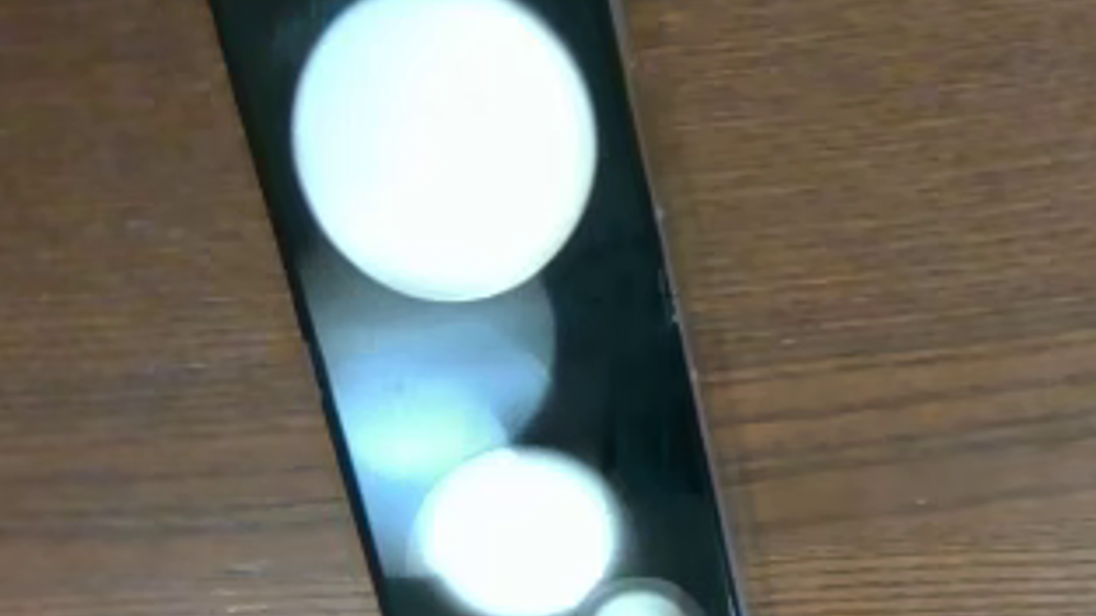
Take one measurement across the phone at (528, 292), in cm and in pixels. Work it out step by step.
True span ~ 6.9 cm
Edge pixels: (306, 342), (665, 262)
Span in the image = sqrt((665 - 306)**2 + (342 - 262)**2) = 368 px
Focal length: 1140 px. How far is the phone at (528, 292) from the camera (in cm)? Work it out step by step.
Distance from the camera = focal length * true span / span in the image = 1140 * 6.9 / 368 = 21.4 cm
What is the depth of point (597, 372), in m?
0.21
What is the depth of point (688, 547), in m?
0.21
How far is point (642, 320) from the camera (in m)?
0.21
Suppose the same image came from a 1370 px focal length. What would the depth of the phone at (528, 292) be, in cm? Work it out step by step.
Distance from the camera = focal length * true span / span in the image = 1370 * 6.9 / 368 = 25.7 cm
